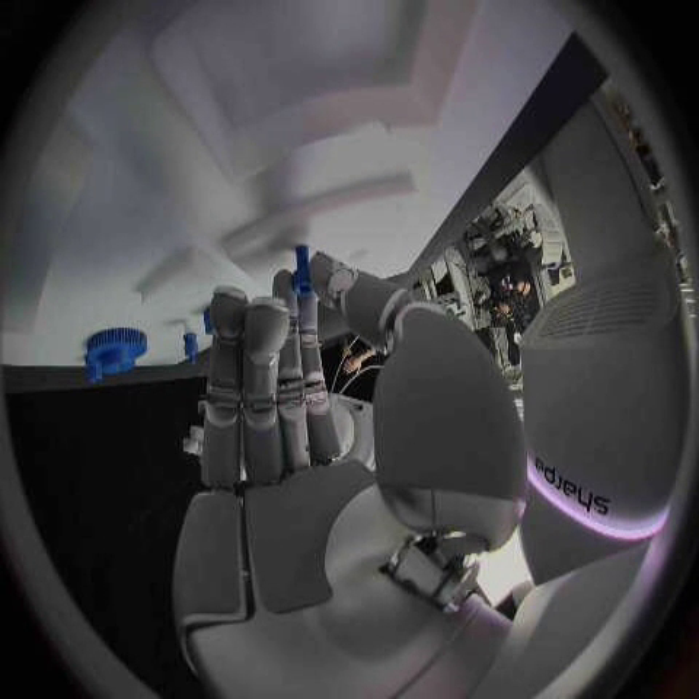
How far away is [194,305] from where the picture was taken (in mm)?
127

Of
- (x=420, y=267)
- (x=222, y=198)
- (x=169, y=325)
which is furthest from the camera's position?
(x=420, y=267)

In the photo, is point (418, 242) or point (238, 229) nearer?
point (238, 229)

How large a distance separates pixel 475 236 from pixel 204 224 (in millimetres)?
2791

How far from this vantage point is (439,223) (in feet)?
0.484

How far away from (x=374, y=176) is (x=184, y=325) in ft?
0.615

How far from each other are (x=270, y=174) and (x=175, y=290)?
93 mm

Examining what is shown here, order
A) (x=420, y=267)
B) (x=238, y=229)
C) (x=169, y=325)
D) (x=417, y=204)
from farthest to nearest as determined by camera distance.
(x=420, y=267) → (x=169, y=325) → (x=417, y=204) → (x=238, y=229)

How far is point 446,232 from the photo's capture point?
0.586 feet

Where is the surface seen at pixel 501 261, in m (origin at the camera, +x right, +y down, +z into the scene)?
(1.965, -0.873, 1.898)

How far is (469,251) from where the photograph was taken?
6.664ft

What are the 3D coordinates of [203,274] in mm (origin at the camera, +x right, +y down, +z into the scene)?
(-89, -37, 101)

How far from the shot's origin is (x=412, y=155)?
0.073 meters

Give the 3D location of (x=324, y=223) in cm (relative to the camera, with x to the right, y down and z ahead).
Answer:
(-1.1, -5.6, 10.2)

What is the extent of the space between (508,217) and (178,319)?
3.157 meters

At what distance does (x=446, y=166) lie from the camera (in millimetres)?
83

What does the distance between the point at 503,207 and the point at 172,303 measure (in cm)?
314.0

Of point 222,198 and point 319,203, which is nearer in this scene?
point 222,198

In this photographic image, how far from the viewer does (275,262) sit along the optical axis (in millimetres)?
121

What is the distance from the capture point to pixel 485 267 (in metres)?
2.014

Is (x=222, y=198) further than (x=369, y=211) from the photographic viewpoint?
No

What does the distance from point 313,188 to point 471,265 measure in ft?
8.566

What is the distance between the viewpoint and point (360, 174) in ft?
0.259
